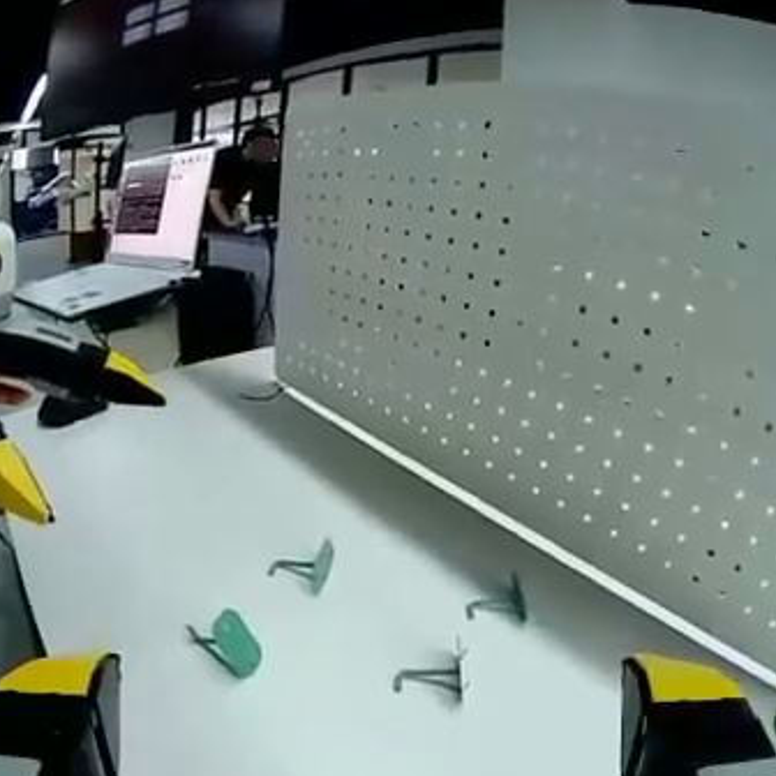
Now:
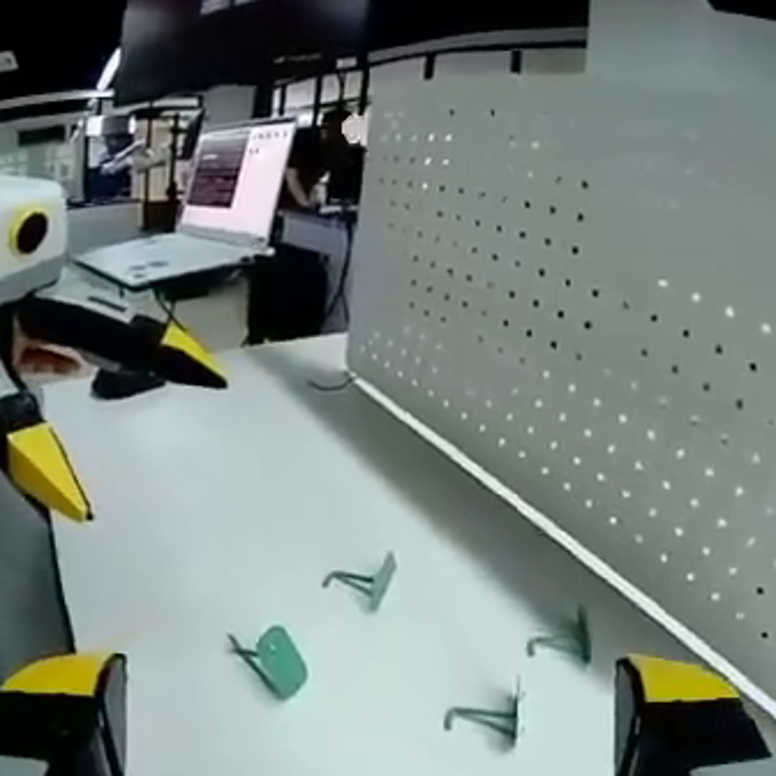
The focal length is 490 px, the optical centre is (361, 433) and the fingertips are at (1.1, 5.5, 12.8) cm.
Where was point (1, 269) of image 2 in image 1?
out of view
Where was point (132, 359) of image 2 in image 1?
[79, 384]
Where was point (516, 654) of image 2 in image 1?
[456, 618]
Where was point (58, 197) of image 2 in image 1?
[9, 234]
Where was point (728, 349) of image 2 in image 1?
[655, 331]
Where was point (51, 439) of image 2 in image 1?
[14, 452]
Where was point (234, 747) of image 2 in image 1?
[198, 725]
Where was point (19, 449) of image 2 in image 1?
out of view
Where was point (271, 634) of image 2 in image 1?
[224, 617]
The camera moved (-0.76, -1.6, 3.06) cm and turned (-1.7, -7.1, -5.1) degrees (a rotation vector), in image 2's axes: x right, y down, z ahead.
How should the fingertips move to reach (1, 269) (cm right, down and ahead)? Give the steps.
In image 1: out of view, so can't triangulate
Depth by eye ≈ 18.0 cm
Right of the camera ≈ -17.5 cm
Down from the camera ≈ -8.0 cm
From the fingertips = (right, down, depth) − fingertips = (-17.5, -8.0, 18.0) − (1.1, 5.5, 12.8) = (-18.6, -13.5, 5.2) cm
Between the fingers? no
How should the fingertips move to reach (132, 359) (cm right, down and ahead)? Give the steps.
In image 1: (79, 384)
Lens distortion: too large to triangulate
Depth by eye ≈ 26.4 cm
Right of the camera ≈ -13.5 cm
Down from the camera ≈ -4.4 cm
From the fingertips = (right, down, depth) − fingertips = (-13.5, -4.4, 26.4) − (1.1, 5.5, 12.8) = (-14.6, -9.9, 13.6) cm
Between the fingers? no
